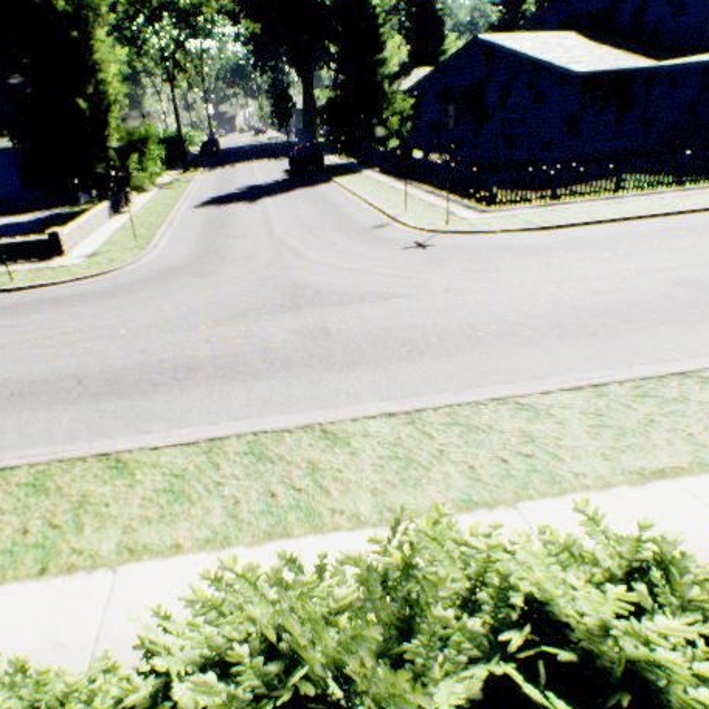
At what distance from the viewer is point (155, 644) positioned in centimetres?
276

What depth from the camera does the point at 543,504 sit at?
17.2 ft

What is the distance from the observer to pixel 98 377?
8.31 meters

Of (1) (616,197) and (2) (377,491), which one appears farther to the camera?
(1) (616,197)

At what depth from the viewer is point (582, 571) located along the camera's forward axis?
129 inches

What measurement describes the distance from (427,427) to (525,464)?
125 cm

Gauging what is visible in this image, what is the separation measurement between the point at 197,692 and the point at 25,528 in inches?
143

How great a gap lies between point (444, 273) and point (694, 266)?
548 cm

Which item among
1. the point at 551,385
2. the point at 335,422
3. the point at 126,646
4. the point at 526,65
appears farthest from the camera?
the point at 526,65

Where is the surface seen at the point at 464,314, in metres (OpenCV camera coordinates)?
(2.14, -0.79, 10.19)

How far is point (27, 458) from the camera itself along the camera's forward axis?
610 cm

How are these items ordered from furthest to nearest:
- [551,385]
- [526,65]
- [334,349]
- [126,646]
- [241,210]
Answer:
[526,65] → [241,210] → [334,349] → [551,385] → [126,646]

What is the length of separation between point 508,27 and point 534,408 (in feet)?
214

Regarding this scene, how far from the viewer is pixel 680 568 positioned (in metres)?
3.24

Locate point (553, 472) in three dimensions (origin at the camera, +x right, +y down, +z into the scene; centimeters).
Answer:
(215, 130, 570)

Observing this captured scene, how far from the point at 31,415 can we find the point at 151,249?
10.7 meters

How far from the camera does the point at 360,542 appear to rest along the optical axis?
4824 millimetres

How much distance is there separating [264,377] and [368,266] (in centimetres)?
633

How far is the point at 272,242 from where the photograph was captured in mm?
16629

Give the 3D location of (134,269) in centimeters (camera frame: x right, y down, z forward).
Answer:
(-676, -260, 1458)

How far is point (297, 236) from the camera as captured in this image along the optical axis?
56.6 ft

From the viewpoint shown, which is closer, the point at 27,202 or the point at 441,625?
the point at 441,625
